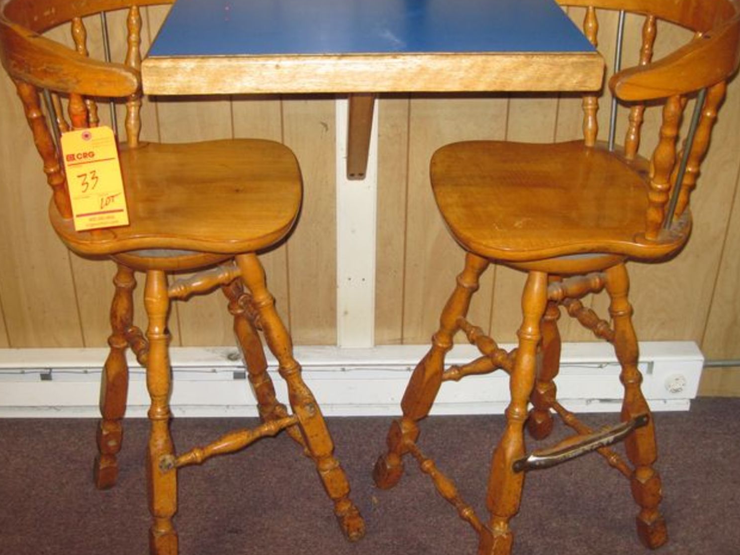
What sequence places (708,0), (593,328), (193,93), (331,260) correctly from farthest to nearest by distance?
(331,260)
(593,328)
(708,0)
(193,93)

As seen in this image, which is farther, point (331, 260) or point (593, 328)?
point (331, 260)

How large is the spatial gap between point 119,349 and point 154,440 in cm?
28

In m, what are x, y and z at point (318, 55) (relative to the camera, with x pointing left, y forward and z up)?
(0.06, 1.06, 0.27)

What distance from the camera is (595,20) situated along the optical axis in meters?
1.56

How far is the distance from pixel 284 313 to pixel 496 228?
0.74m

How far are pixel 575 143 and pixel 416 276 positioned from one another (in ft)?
1.55

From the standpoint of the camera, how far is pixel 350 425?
2.01m

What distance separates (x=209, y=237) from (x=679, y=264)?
114 centimetres

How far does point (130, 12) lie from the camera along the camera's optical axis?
5.09ft

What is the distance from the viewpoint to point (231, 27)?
3.85 ft

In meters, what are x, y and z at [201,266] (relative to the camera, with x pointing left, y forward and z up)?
(0.29, 1.46, 0.02)

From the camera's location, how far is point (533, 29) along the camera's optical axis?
1.17 m

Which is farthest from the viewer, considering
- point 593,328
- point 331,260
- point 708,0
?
point 331,260

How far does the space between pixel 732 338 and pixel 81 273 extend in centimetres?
151

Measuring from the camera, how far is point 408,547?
1694 millimetres

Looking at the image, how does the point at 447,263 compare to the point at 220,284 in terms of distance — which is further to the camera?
the point at 447,263

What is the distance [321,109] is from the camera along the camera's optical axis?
1751 mm

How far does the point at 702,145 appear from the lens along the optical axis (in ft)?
4.18

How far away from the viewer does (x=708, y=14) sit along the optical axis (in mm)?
1352

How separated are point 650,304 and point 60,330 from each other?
1.36 metres

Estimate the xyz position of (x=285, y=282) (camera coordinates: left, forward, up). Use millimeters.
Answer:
(191, 1940, -12)

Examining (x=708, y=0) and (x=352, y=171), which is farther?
(x=352, y=171)
